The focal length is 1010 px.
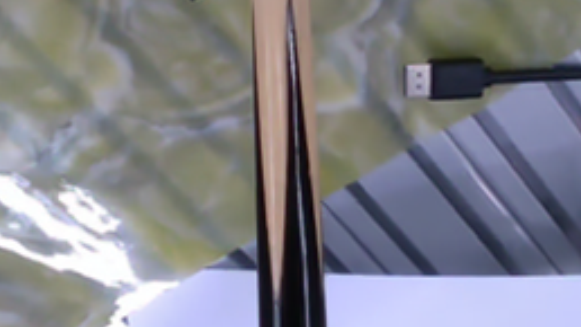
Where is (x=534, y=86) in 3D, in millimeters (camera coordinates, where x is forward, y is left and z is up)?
(510, -123, 39)

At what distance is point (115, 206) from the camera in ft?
1.824

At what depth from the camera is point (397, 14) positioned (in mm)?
486

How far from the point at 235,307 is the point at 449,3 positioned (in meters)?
0.222

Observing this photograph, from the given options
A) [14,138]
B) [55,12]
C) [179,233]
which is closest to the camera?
[55,12]

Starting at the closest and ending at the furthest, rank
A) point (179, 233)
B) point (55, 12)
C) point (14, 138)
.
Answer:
1. point (55, 12)
2. point (14, 138)
3. point (179, 233)

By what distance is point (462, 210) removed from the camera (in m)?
0.558

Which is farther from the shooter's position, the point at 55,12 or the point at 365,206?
the point at 365,206

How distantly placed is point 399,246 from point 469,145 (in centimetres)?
7.7

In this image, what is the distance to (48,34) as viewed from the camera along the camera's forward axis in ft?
1.621

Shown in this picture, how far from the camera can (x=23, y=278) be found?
23.05 inches

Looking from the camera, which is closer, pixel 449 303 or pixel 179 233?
pixel 449 303

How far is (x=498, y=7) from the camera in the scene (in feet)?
1.586

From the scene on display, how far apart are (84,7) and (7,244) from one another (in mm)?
158

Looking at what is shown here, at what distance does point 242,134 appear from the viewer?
1.736 feet

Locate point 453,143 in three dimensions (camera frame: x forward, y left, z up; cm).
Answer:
(53.1, -8.5, 1.1)

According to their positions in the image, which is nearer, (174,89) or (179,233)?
(174,89)

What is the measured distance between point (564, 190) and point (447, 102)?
0.088m

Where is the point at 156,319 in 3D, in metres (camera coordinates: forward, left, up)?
(0.605, 0.079, -0.091)

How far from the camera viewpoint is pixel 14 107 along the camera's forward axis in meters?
0.519

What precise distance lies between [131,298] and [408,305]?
0.173 m

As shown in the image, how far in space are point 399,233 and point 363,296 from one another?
0.060 m

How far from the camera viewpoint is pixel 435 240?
57.0 centimetres
